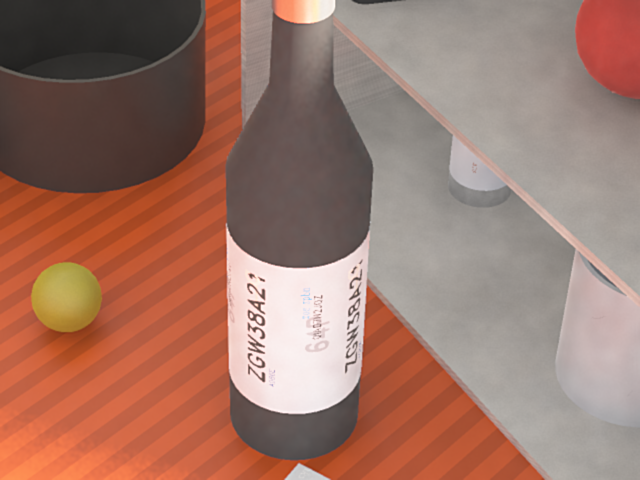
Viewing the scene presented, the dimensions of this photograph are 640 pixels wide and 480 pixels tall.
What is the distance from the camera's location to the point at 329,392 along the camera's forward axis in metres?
0.870

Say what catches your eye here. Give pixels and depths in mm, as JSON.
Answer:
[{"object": "ball", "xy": [66, 297], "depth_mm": 944}]

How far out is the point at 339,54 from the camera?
3.612 feet

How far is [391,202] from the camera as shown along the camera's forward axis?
1064 millimetres

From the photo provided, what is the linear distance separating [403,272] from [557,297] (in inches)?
3.92

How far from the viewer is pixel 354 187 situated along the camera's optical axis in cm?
78.5

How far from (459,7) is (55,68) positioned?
0.368m

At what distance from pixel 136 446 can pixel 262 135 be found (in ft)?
0.754

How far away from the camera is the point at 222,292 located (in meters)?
1.003

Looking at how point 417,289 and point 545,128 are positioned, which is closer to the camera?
point 545,128

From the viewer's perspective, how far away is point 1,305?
98.9 centimetres

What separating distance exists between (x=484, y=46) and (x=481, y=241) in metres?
0.173

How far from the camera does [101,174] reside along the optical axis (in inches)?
41.85

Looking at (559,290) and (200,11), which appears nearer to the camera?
(559,290)

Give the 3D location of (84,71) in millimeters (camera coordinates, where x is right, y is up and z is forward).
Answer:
(-176, 126, 1171)

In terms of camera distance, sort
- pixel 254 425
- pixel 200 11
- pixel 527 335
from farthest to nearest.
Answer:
pixel 200 11 > pixel 527 335 > pixel 254 425

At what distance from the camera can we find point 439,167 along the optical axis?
1094 millimetres

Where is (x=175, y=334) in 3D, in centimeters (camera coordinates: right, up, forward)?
(-9.0, -5.9, 97.4)
